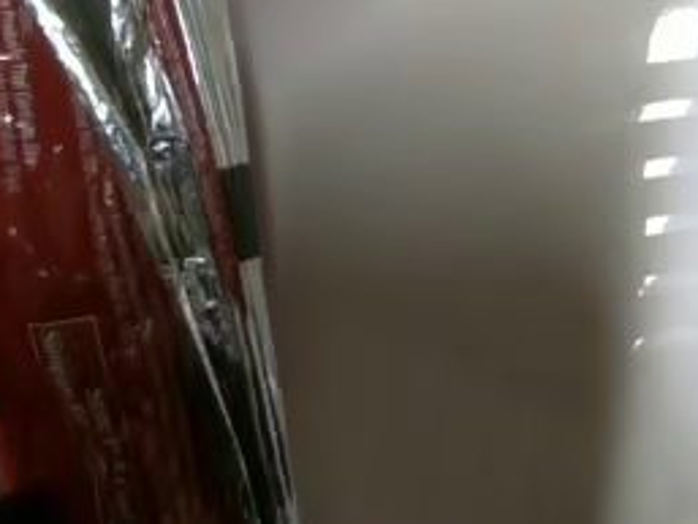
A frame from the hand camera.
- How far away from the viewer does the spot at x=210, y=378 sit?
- 94 millimetres
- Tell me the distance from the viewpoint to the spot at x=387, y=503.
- 118 millimetres
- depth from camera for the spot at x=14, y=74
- 90 millimetres
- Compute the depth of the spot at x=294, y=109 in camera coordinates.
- 108 millimetres
